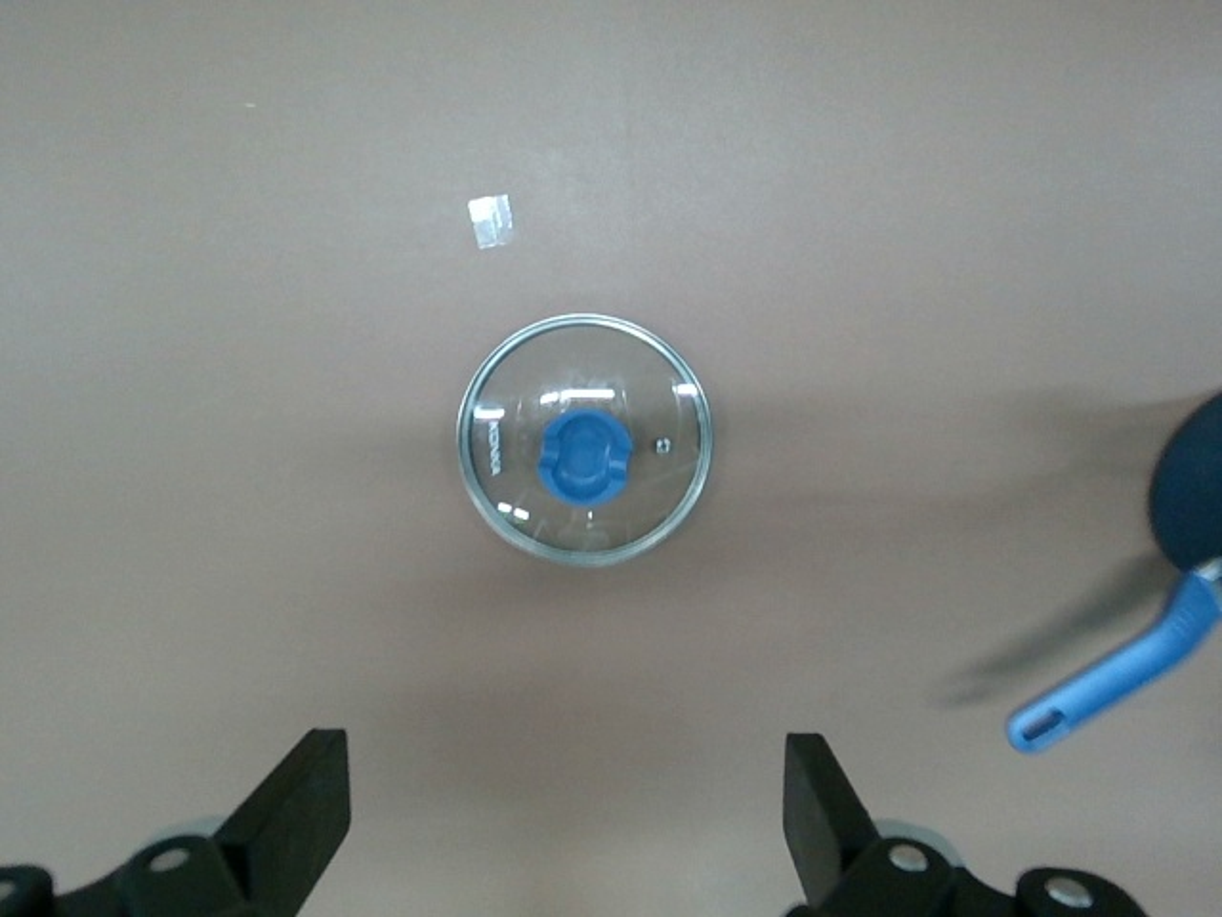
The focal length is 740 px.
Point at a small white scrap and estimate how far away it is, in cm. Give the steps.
Pixel: (493, 222)
Edge pixels: (486, 198), (498, 246)
Span in pixels = √((498 − 486)² + (246 − 198)²) = 49 px
Real span ≈ 3.0 cm
Distance = focal length × real span ÷ span in pixels = 740 × 3.0 ÷ 49 = 45.3 cm
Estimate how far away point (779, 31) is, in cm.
44.2
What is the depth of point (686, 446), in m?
0.506
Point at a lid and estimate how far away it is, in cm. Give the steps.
Pixel: (501, 381)
Edge pixels: (457, 440), (713, 440)
Span in pixels = 713 − 457 = 256 px
Real span ≈ 17.3 cm
Distance = focal length × real span ÷ span in pixels = 740 × 17.3 ÷ 256 = 50.0 cm
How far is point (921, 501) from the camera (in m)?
0.524
